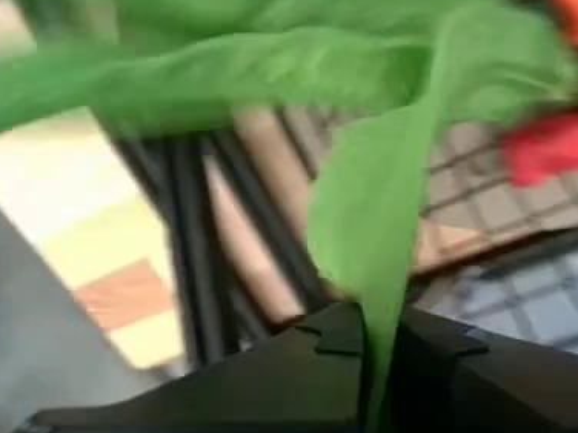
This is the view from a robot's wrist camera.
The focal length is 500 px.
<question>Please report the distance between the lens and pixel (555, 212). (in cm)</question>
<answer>33.2 centimeters</answer>
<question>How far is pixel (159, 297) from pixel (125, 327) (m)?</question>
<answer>0.049 meters</answer>
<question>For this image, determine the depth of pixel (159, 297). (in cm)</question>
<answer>38.9 centimeters</answer>
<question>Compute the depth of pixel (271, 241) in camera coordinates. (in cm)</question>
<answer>34.7 centimeters</answer>
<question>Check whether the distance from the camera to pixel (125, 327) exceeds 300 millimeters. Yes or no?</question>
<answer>Yes</answer>
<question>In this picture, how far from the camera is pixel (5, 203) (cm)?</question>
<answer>37.1 centimeters</answer>
